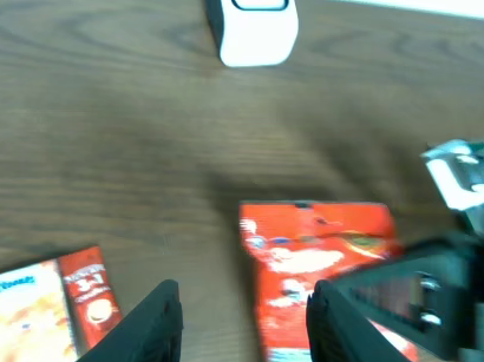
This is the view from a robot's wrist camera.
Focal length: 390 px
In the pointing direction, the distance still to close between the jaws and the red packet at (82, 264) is 6.6 inches.
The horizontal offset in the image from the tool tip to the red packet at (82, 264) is 5.0 inches to the left.
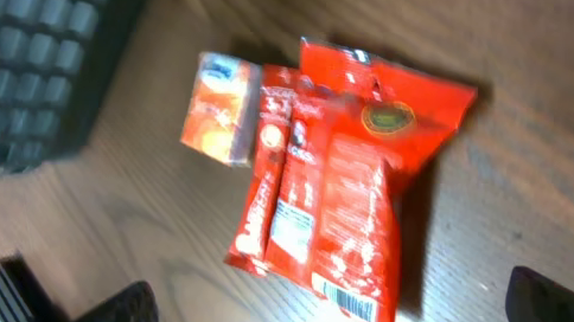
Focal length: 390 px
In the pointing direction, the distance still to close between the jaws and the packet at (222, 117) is 7.7 inches.
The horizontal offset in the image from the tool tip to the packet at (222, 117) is 2.9 inches to the left.
